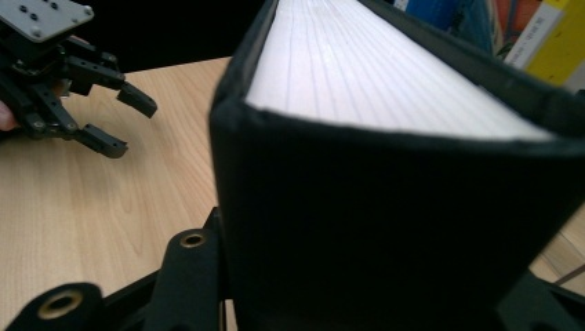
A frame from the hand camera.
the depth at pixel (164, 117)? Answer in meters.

The camera is 0.390 m from pixel (164, 117).

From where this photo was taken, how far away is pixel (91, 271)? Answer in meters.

Its depth is about 0.239 m.

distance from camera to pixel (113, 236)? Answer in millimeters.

262 mm from the camera.

